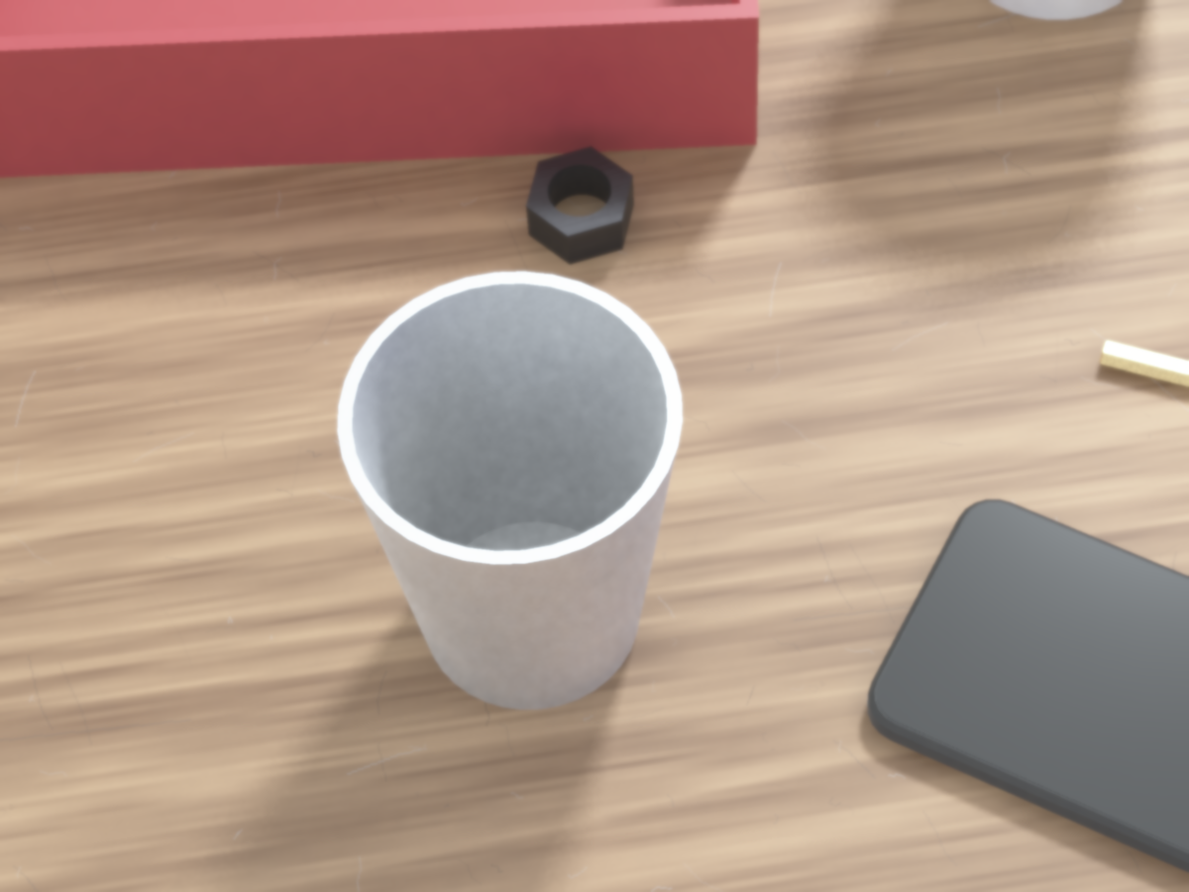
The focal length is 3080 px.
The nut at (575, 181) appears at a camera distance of 32 in.
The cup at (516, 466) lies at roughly 30 in from the camera.
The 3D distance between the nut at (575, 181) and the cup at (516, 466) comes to 4 in.
